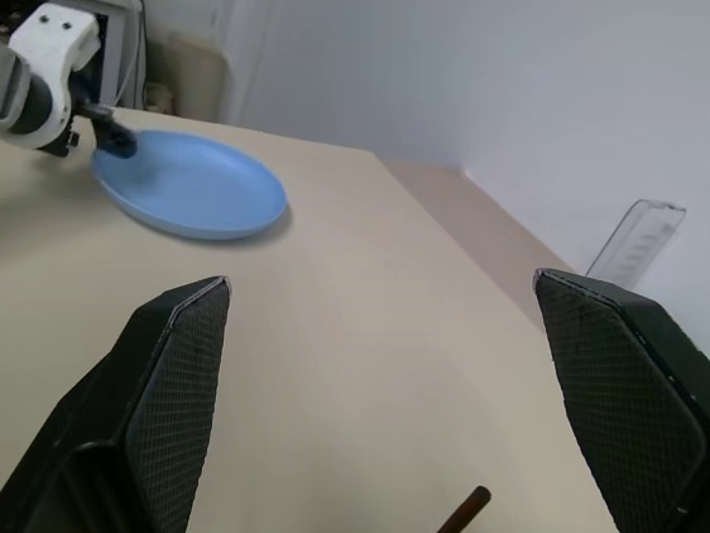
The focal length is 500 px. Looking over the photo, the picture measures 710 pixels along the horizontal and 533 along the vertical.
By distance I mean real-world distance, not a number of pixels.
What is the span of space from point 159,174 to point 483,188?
22.59 inches

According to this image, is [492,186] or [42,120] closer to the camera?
[42,120]

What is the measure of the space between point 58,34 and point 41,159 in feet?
0.468

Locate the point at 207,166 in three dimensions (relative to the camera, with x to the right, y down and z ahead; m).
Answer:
(-0.169, -0.115, 0.564)

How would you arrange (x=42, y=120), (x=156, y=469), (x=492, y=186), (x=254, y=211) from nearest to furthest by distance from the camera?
1. (x=156, y=469)
2. (x=42, y=120)
3. (x=254, y=211)
4. (x=492, y=186)

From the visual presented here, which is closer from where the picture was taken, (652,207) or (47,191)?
(47,191)

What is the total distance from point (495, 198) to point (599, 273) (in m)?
0.221

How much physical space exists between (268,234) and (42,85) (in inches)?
9.29

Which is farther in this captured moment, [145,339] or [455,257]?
[455,257]

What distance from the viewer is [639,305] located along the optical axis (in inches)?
2.99

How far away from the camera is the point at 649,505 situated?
2.68 inches

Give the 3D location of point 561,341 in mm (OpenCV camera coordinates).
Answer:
(38, 14, 94)

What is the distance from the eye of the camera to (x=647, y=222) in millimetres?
667

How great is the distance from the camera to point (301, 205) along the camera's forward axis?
596 millimetres

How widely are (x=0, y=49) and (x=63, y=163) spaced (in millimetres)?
187

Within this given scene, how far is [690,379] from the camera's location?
64mm

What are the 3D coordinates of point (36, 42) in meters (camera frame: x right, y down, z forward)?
(-0.242, -0.170, 0.364)

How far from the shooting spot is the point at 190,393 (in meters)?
0.076

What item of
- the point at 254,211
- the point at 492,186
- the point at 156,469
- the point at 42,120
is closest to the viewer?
the point at 156,469

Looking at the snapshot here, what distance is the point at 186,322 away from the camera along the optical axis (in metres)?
0.076

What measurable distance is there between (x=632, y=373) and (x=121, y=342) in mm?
71

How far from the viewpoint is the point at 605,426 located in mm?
78

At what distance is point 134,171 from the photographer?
49.0 cm
